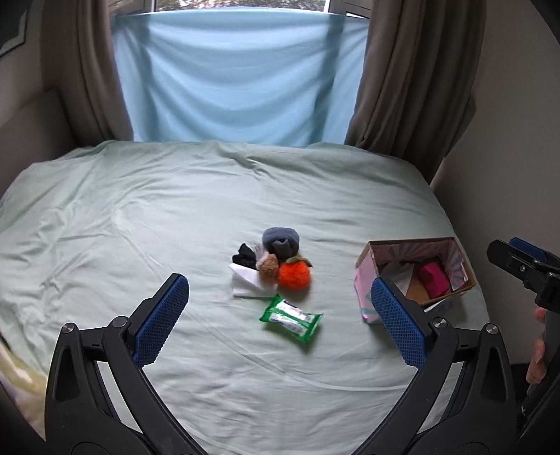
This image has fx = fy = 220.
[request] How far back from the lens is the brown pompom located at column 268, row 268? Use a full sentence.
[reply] The camera sees the brown pompom located at column 268, row 268 at a depth of 44.8 centimeters.
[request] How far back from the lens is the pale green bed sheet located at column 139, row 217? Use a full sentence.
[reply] The camera sees the pale green bed sheet located at column 139, row 217 at a depth of 56.2 centimeters.
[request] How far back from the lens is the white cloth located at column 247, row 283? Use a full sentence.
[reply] The camera sees the white cloth located at column 247, row 283 at a depth of 47.8 centimeters.
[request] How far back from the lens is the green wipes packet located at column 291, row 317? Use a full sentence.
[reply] The camera sees the green wipes packet located at column 291, row 317 at a depth of 41.3 centimeters.
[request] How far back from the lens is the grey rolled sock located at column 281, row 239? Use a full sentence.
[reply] The camera sees the grey rolled sock located at column 281, row 239 at a depth of 48.9 centimeters.
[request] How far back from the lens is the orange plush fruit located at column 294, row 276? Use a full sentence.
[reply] The camera sees the orange plush fruit located at column 294, row 276 at a depth of 45.9 centimeters.
